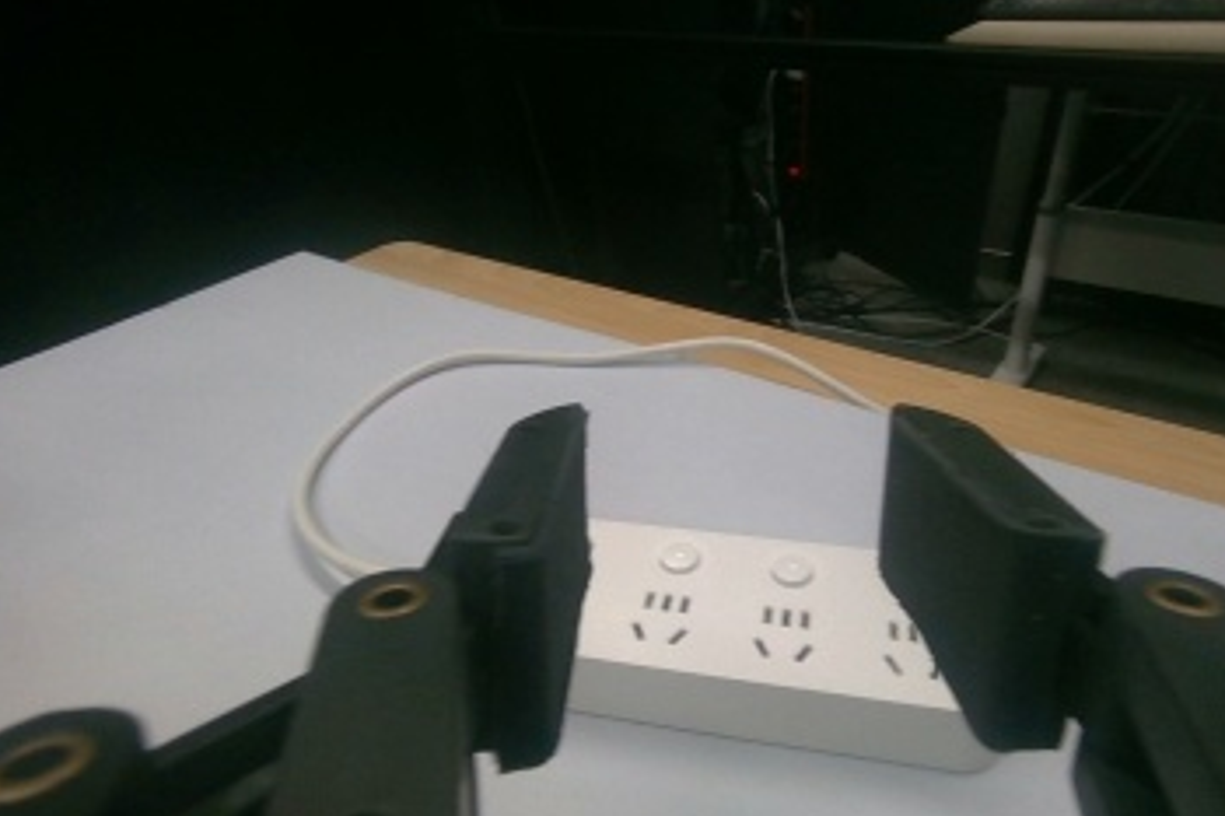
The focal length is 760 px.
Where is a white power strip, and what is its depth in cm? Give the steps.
Pixel: (750, 642)
Endpoints: (777, 744), (807, 543)
Span in pixels = √((807 − 777)² + (744 − 543)²) = 203 px
Actual span ≈ 7.2 cm
Depth = focal length × actual span / span in pixels = 760 × 7.2 / 203 = 27.0 cm
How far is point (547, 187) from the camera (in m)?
1.63
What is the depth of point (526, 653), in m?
0.07
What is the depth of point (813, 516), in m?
0.35
